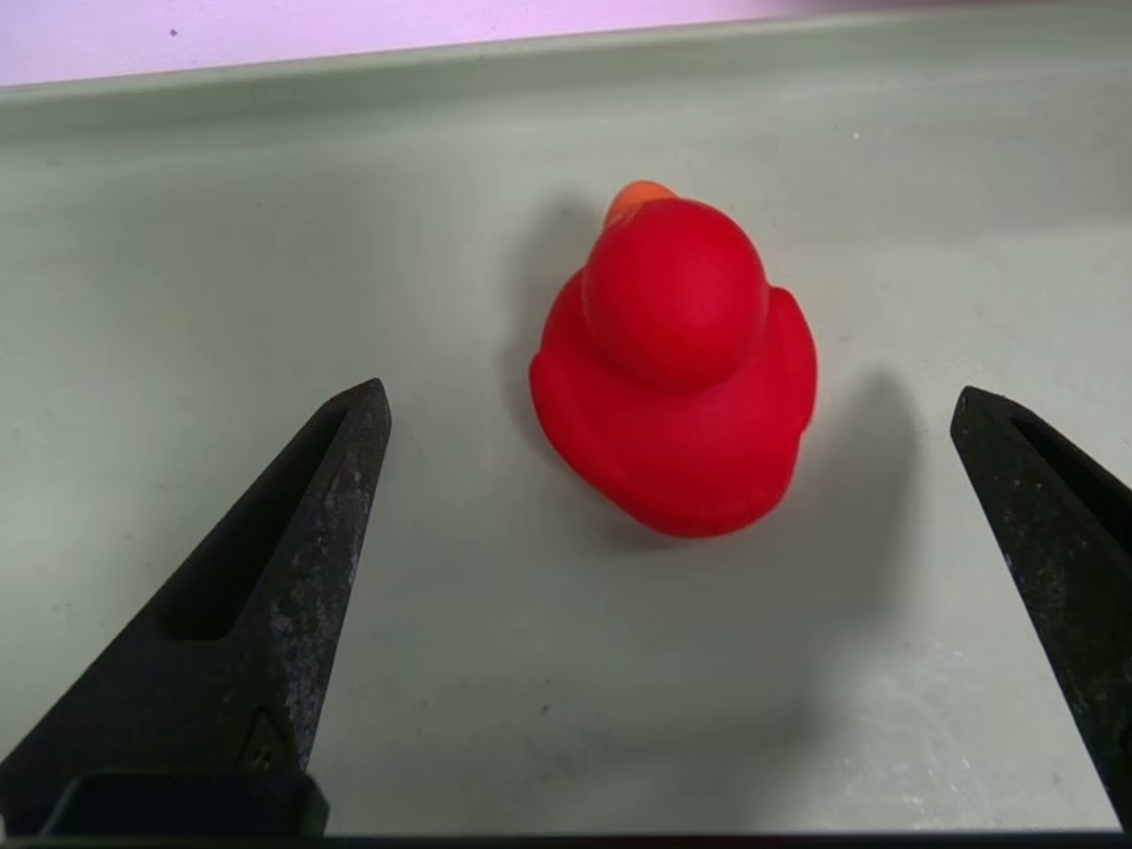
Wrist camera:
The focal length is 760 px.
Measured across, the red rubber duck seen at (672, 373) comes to 4.5 centimetres.
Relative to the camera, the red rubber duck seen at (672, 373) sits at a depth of 11.1 centimetres.
